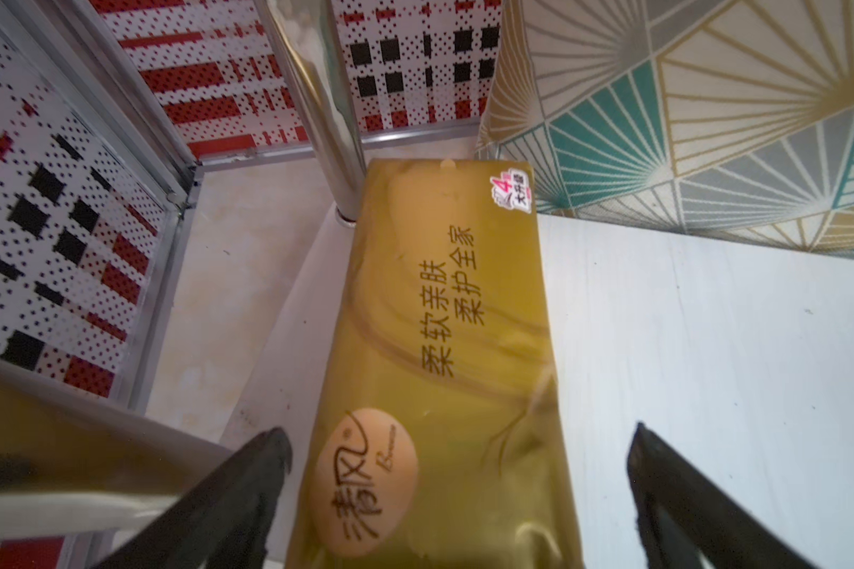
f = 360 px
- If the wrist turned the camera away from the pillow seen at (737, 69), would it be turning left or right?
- Left
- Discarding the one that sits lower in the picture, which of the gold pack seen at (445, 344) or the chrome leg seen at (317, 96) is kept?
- The chrome leg
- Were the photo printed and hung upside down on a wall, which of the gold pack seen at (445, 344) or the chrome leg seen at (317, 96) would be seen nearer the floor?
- The chrome leg
